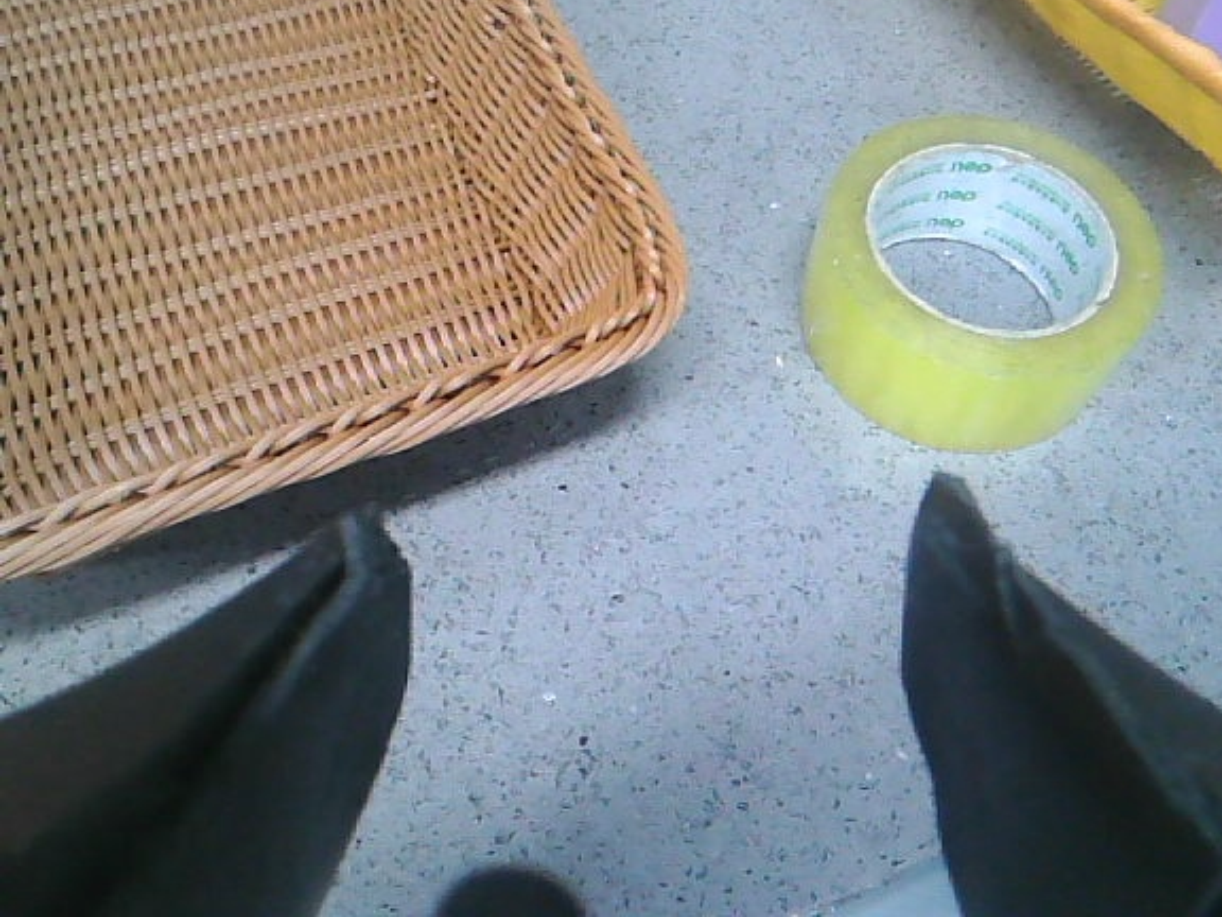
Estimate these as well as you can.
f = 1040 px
How far away does the tape at column 1006, row 189 sit from the point where this was shot? I need it in cm.
I'd estimate 37.3 cm.
Find the real distance, not the image one, between the tape at column 1006, row 189 and the basket at column 336, row 211. I need it in cm.
About 23.9 cm apart.
Check whether the tape at column 1006, row 189 measures more than 20 cm from side to side. Return a boolean.
false
How far does the camera sit from the basket at column 336, row 211? I need it in cm.
I'd say 37.0 cm.
